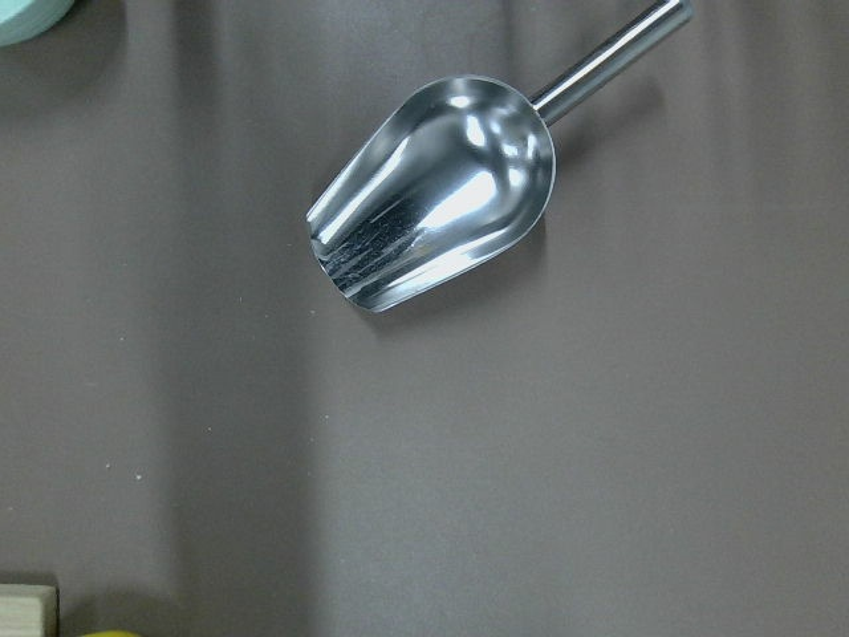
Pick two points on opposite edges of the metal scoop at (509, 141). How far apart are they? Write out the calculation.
Real size ≈ 8.2 cm
Endpoints: (446, 79), (554, 186)
Size in pixels = sqrt((554 - 446)^2 + (186 - 79)^2) = 152 px
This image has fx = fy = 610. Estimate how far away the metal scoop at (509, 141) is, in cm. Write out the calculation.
Depth = focal length * real size / size in pixels = 610 * 8.2 / 152 = 32.9 cm
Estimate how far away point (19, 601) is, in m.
0.35
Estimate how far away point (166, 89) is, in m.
0.37
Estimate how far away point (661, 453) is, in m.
0.37
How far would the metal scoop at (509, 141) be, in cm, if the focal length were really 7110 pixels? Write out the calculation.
Depth = focal length * real size / size in pixels = 7110 * 8.2 / 152 = 383.6 cm
